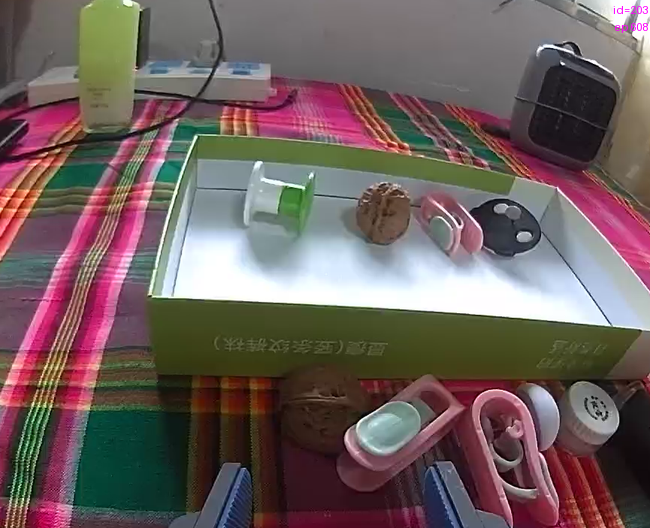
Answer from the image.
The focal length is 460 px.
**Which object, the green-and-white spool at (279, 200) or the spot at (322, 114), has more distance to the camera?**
The spot at (322, 114)

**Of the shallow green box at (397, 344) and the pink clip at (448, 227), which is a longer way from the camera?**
The pink clip

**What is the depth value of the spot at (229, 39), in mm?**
579 millimeters

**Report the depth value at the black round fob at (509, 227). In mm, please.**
264 millimeters

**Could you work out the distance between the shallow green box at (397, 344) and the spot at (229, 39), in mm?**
563 millimeters

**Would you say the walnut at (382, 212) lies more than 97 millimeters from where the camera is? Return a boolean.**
True

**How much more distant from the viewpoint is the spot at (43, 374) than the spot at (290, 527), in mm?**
28 millimeters

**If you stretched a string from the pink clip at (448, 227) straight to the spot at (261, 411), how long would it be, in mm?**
153 millimeters

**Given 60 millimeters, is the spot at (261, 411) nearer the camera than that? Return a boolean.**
False

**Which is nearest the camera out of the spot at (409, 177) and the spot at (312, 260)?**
The spot at (312, 260)

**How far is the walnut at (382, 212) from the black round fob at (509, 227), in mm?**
85 millimeters

